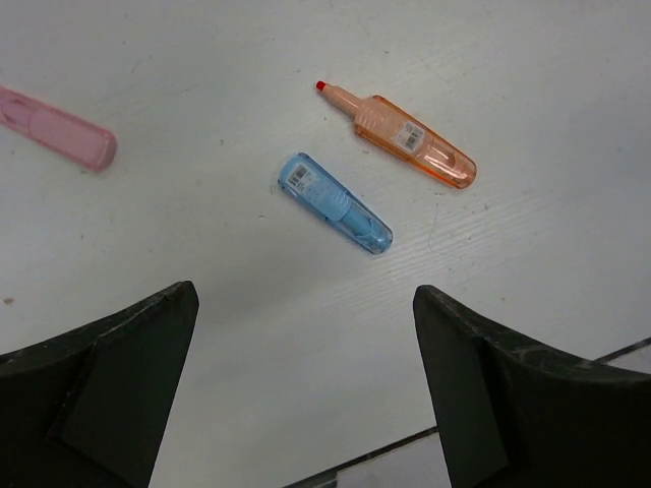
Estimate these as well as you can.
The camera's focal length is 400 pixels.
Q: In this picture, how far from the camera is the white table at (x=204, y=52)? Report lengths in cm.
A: Roughly 25.4 cm from the viewpoint.
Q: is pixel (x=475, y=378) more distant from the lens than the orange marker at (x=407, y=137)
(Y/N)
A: N
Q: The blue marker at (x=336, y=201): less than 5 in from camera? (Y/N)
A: N
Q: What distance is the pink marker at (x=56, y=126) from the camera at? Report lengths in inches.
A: 9.8 in from the camera.
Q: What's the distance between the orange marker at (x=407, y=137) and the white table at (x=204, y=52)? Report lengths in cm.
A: roughly 14.0 cm
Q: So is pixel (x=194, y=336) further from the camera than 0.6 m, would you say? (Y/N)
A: N
